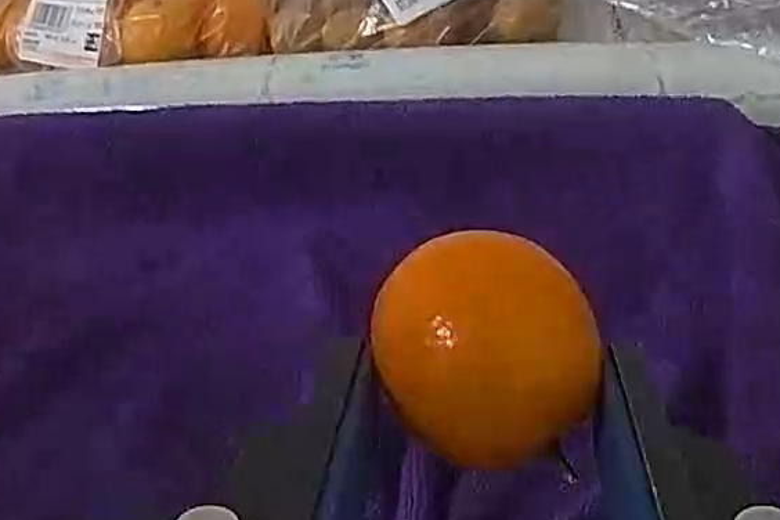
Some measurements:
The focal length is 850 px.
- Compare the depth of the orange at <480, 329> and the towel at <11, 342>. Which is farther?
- The towel, it's more distant.
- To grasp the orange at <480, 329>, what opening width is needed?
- I'd estimate 3.0 cm.
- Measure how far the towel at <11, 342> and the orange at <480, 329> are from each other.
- I'd say 18.4 cm.
